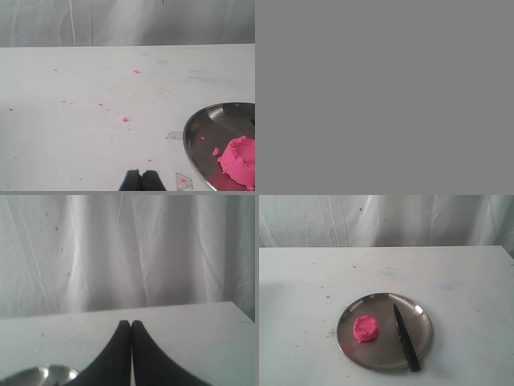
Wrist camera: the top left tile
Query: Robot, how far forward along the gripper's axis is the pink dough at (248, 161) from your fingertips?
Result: about 0.205 m
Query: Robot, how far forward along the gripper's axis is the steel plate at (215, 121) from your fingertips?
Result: about 0.328 m
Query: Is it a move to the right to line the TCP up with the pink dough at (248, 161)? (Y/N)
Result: Y
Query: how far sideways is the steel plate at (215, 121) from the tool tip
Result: 0.126 m right
